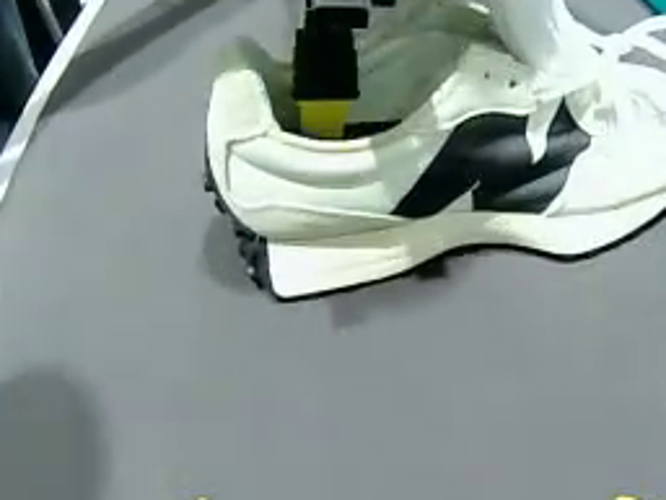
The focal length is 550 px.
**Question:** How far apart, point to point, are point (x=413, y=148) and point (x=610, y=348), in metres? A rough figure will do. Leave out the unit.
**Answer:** 0.14

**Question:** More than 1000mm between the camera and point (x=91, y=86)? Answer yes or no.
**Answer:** No.

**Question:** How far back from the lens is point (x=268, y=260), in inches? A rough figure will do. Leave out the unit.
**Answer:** 11

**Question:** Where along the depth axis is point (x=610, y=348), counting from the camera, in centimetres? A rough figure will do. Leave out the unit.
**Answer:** 24

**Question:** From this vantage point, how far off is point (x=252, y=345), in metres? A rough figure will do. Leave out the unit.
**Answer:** 0.28

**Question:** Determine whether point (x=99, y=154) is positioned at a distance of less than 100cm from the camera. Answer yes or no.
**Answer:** Yes.

